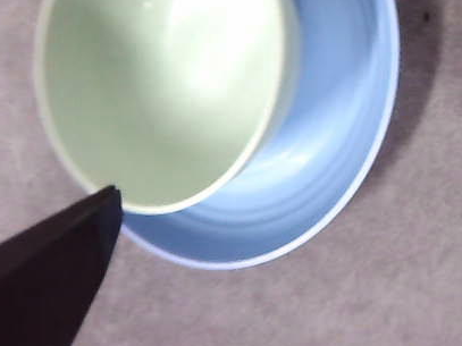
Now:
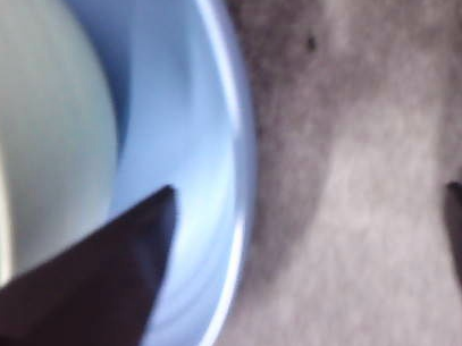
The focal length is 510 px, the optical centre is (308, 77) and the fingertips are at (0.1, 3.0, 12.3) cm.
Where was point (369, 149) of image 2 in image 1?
[460, 79]
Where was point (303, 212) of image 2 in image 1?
[409, 124]
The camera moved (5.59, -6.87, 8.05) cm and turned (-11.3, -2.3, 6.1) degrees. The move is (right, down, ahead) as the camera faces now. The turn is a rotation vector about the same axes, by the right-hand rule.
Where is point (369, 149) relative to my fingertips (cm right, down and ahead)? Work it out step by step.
Match in image 1: (460, 79)
Lens distortion: small
Without the rotation = (460, 79) rotated by (11.3, 2.3, -6.1) degrees = (480, -41)
Parallax in y = -41 - 149 = -190 px
Pixels from centre = -41 - 77 = -118 px
Depth = (focal length * move down - pixels from centre * move ahead) / parallax = (510 * (-6.87) - (-118) * 8.05) / (-190) = (-3503.7 - (-949.9)) / (-190) = -2553.8 / (-190) = 13.4 cm
Right of the camera = (x - centre x) * depth / focal length = (369 - 308) * 13.4 / 510 = 1.6 cm
Down from the camera = (y - centre y) * depth / focal length = (149 - 77) * 13.4 / 510 = 1.9 cm
From the fingertips = (right, down, depth) - fingertips = (1.6, 1.9, 13.4) - (0.1, 3.0, 12.3) = (1.5, -1.1, 1.1) cm
Would the fingertips close on that exact spot? maybe
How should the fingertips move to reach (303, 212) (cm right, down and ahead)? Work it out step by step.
Match in image 1: (409, 124)
Lens distortion: small
Without the rotation = (409, 124) rotated by (11.3, 2.3, -6.1) degrees = (430, 11)
Parallax in y = 11 - 212 = -201 px
Pixels from centre = 11 - 77 = -66 px
Depth = (focal length * move down - pixels from centre * move ahead) / parallax = (510 * (-6.87) - (-66) * 8.05) / (-201) = (-3503.7 - (-531.3)) / (-201) = -2972.4 / (-201) = 14.8 cm
Right of the camera = (x - centre x) * depth / focal length = (303 - 308) * 14.8 / 510 = -0.1 cm
Down from the camera = (y - centre y) * depth / focal length = (212 - 77) * 14.8 / 510 = 3.9 cm
From the fingertips = (right, down, depth) - fingertips = (-0.1, 3.9, 14.8) - (0.1, 3.0, 12.3) = (-0.2, 0.9, 2.5) cm
Would the fingertips close on that exact spot? no
